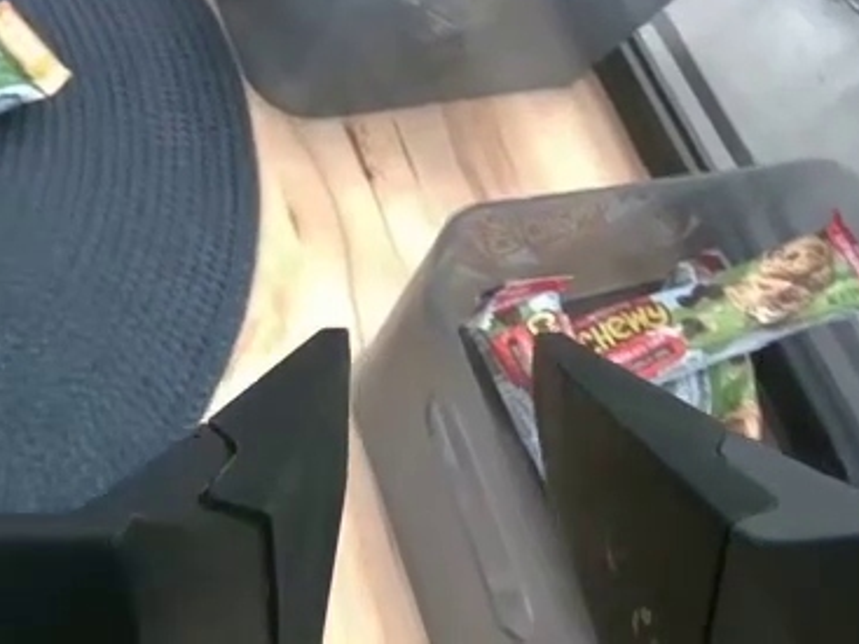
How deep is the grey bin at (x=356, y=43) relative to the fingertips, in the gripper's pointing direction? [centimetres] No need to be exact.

Approx. 17 centimetres.

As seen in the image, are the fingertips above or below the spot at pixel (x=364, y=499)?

Above.

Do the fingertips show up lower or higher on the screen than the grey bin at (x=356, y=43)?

Lower.

